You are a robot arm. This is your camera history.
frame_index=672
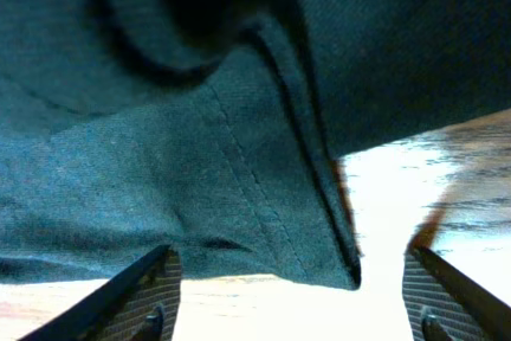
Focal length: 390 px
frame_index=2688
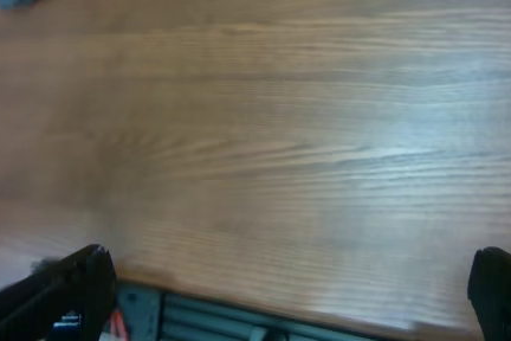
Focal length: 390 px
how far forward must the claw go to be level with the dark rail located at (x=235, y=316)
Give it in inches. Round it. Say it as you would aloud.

Ten inches

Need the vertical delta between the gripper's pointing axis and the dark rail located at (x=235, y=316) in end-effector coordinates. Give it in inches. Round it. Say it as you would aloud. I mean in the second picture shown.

Thirteen inches down

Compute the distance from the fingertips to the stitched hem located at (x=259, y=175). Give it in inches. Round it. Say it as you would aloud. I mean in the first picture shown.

One inch

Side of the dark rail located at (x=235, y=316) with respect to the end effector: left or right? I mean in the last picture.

Left

